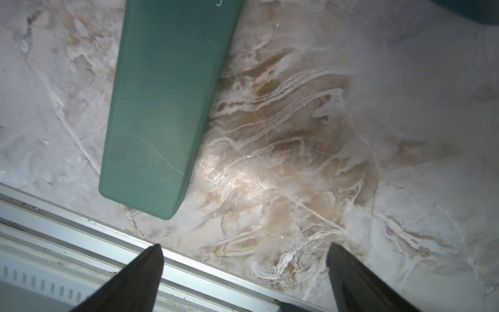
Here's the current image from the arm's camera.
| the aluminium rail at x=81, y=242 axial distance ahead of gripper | 7.3 cm |
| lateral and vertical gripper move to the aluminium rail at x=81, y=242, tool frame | left 18.9 cm, down 8.5 cm |
